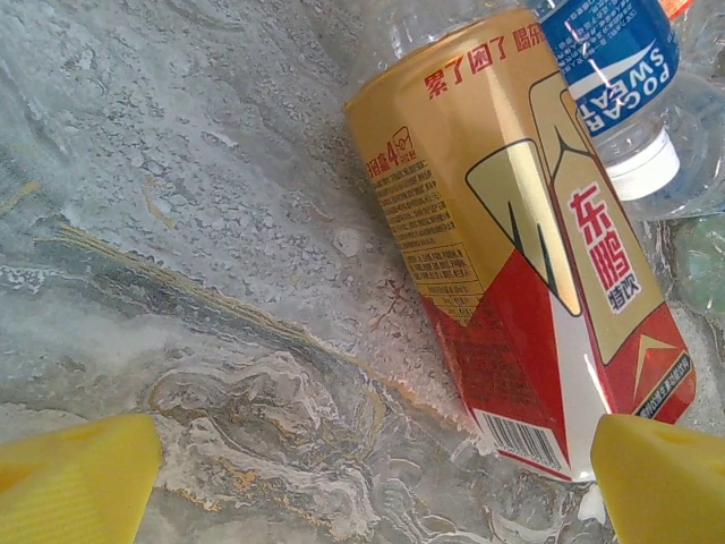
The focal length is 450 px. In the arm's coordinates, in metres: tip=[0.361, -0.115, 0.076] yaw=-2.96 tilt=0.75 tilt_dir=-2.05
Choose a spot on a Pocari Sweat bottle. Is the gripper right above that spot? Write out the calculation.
Pocari Sweat bottle: pixel (653, 118)
Where the gripper would land: (282, 399)
Error right in the image ~ 0.132 m
Error up in the image ~ 0.106 m
Image right, in the arm's axes = (cos(yaw), sin(yaw)) = (cos(-2.96), sin(-2.96)) = (-0.984, -0.181)
Image up, in the arm's axes = (-sin(yaw), cos(yaw)) = (0.181, -0.984)
Move = error right * image right + error up * image up = 0.132 * (-0.984, -0.181) + 0.106 * (0.181, -0.984) = (-0.111, -0.128) m
New position = tip + move = (0.361, -0.115) + (-0.111, -0.128) = (0.250, -0.243) m
Length of the move = sqrt((-0.111)**2 + (-0.128)**2) = 0.169 m
Lined up (within 0.02 m)? 0.169 >= 0.02, so no
